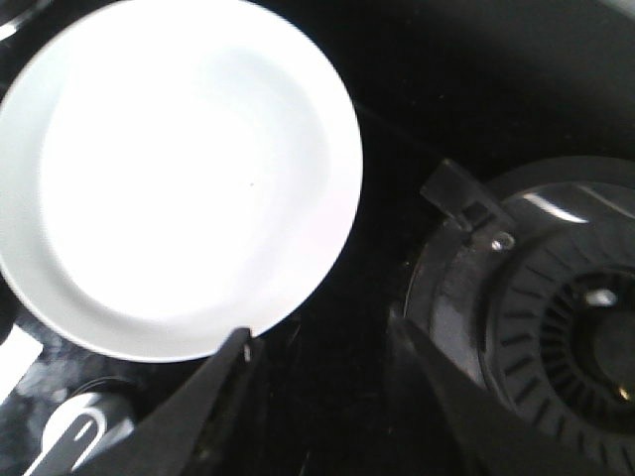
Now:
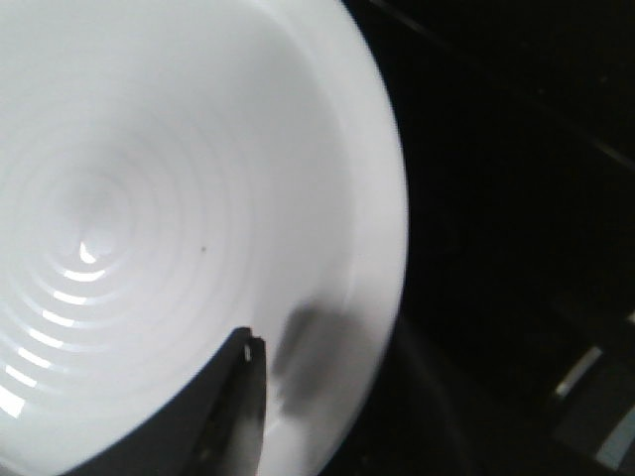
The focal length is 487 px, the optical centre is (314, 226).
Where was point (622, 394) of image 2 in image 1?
[456, 240]
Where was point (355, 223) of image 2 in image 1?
[325, 154]
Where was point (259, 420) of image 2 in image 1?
on the gripper
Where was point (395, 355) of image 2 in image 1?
on the gripper
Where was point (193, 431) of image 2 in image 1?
on the gripper
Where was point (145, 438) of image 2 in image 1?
on the gripper
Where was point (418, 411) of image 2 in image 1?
on the gripper
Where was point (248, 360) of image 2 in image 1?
on the gripper
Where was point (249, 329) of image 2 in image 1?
on the gripper
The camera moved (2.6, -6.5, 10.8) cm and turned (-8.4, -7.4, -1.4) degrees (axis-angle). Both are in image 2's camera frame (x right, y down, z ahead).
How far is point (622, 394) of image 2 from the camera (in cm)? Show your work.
Same point in image 1: (456, 240)
Lens distortion: small
Without the rotation = (456, 240) rotated by (8.4, 7.4, 1.4) degrees = (529, 172)
Disparity in y = 172 − 394 = -222 px
Pixels from centre = 172 − 226 = -54 px
Depth = (focal length × move down − pixels from centre × move ahead) ÷ disparity = (487 × (-6.5) − (-54) × 10.8) ÷ (-222) = (-3165.5 − (-583.2)) ÷ (-222) = -2582.3 ÷ (-222) = 11.6 cm
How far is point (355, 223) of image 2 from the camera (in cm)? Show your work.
Same point in image 1: (325, 154)
Lens distortion: small
Without the rotation = (325, 154) rotated by (8.4, 7.4, 1.4) degrees = (393, 79)
Disparity in y = 79 − 223 = -144 px
Pixels from centre = 79 − 226 = -147 px
Depth = (focal length × move down − pixels from centre × move ahead) ÷ disparity = (487 × (-6.5) − (-147) × 10.8) ÷ (-144) = (-3165.5 − (-1587.6)) ÷ (-144) = -1577.9 ÷ (-144) = 11.0 cm
